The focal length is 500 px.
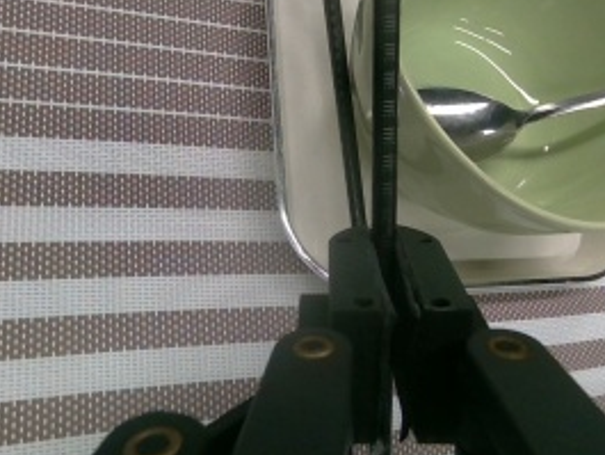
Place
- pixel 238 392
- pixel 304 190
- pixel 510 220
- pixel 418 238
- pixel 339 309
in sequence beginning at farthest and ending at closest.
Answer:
pixel 304 190 → pixel 238 392 → pixel 510 220 → pixel 418 238 → pixel 339 309

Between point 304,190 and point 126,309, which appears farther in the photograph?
point 304,190

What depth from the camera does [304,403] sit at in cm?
6.1

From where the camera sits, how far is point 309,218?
0.18 metres

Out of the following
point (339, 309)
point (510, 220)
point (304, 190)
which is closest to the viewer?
point (339, 309)

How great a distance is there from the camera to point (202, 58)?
18.6 cm

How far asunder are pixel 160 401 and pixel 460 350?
0.11 meters

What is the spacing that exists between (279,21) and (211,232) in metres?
0.09

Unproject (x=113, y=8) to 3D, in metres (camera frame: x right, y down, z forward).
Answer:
(-0.067, -0.078, 0.181)

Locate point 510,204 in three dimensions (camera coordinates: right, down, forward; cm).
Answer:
(5.5, -0.6, 12.7)

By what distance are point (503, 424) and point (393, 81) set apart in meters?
0.06

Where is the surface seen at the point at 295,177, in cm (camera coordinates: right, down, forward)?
(-0.2, -1.8, 18.1)

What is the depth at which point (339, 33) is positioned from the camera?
17.8cm

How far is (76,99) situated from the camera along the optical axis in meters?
0.17

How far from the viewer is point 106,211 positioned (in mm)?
161

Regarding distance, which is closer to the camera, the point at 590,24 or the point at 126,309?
the point at 126,309

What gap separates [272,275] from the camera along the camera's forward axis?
0.17 meters

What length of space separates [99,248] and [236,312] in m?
0.05

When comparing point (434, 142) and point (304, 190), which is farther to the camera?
point (304, 190)

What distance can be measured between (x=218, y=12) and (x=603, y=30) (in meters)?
0.15

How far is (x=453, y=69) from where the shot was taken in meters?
0.20

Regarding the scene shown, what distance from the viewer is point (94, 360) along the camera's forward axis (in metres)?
0.15

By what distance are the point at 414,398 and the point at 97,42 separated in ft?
0.52
